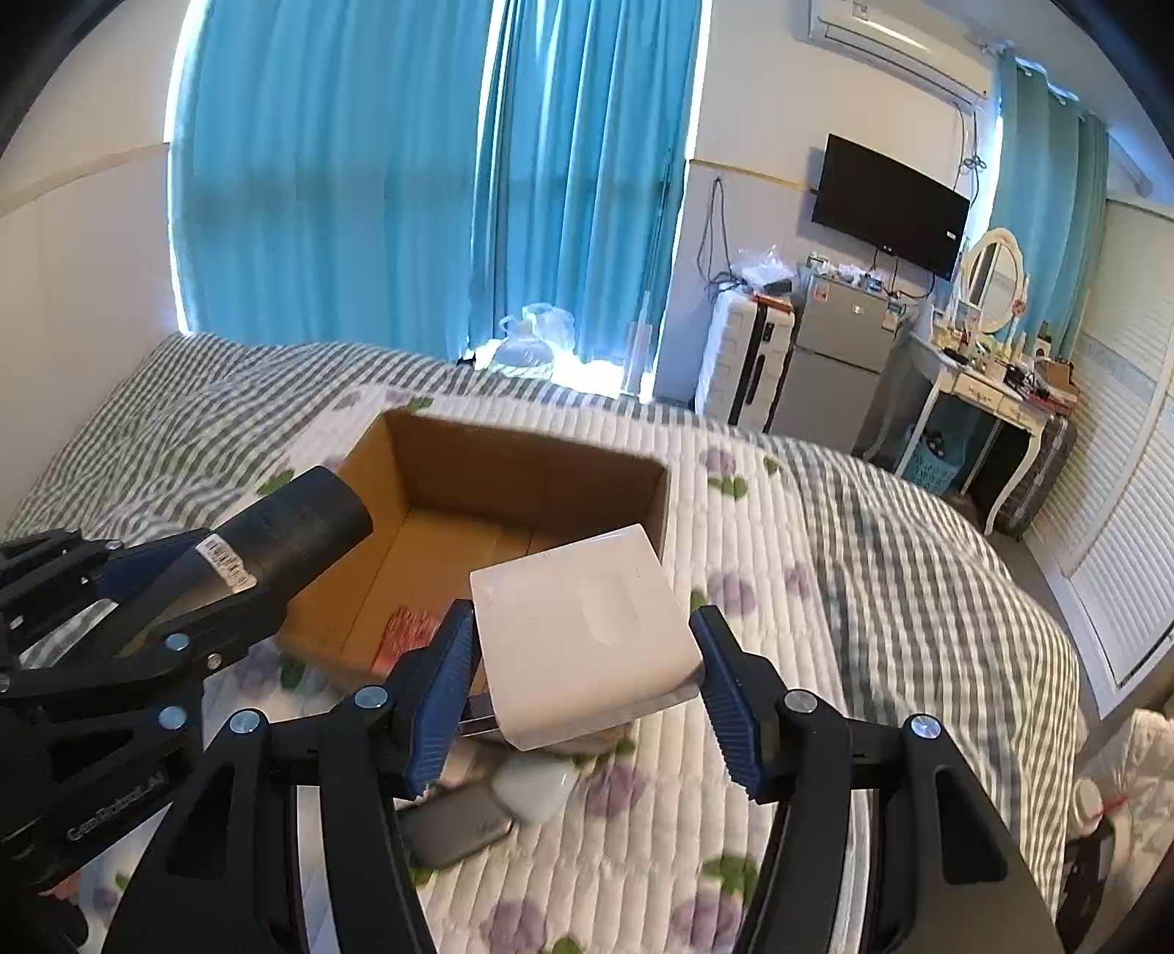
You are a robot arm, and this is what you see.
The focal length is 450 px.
- Suppose the camera were aimed squarely at the white rounded-corner plastic block located at column 584, row 624. Which way, right or left, should it pan to center the red patterned flat packet located at column 401, row 629?
1) right 2) left
- 2)
- With view-space z negative in front of the camera, would the red patterned flat packet located at column 401, row 629 or the white rounded-corner plastic block located at column 584, row 624 have a z of smaller magnitude? Select the white rounded-corner plastic block located at column 584, row 624 or the red patterned flat packet located at column 401, row 629.
1) the white rounded-corner plastic block 2) the red patterned flat packet
- 1)
- To stop the white rounded-corner plastic block located at column 584, row 624 from being pushed sideways into the red patterned flat packet located at column 401, row 629, which side of the white rounded-corner plastic block located at column 584, row 624 should a stopper go on, left or right, as the camera sees it?
1) right 2) left
- 2)
- Would an on-camera flash light the white rounded-corner plastic block located at column 584, row 624 more strongly than the red patterned flat packet located at column 401, row 629?
1) no 2) yes
- 2)
